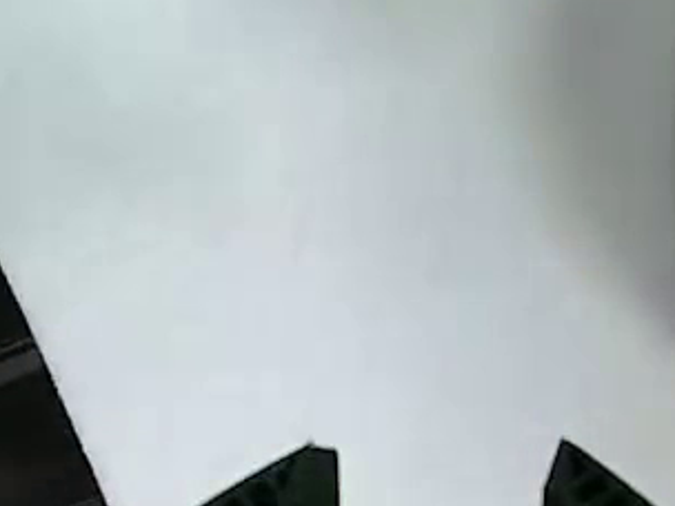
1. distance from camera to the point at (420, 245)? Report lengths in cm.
18.9 cm.
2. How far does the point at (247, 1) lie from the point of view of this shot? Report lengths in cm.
Close to 19.3 cm.
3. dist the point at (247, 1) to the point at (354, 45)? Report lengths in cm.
Looks like 2.2 cm.
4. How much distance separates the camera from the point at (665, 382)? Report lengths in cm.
Its depth is about 18.3 cm.
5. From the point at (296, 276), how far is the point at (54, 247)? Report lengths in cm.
I'd say 4.8 cm.
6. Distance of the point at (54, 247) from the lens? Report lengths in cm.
About 20.0 cm.
